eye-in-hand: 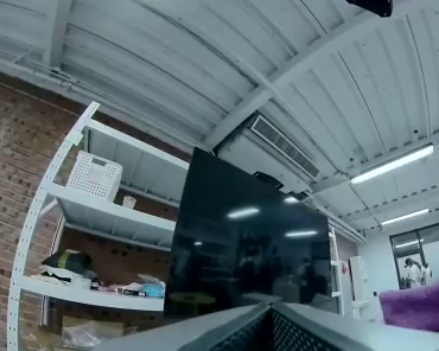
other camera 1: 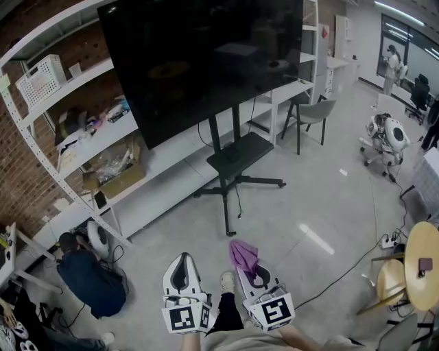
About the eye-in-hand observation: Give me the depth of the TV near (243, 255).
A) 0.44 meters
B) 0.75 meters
B)
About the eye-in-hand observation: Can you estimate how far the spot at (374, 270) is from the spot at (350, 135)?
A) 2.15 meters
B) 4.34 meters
B)
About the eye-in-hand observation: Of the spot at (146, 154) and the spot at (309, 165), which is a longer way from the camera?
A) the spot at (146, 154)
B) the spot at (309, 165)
B)
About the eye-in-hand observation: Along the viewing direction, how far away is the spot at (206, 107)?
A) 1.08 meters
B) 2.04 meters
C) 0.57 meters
B)
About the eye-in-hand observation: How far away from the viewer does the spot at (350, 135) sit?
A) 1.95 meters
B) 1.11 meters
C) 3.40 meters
A)
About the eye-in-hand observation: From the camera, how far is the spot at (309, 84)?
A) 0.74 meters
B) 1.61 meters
B)
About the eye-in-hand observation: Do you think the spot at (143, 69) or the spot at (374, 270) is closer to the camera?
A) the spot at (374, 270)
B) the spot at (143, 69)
B)
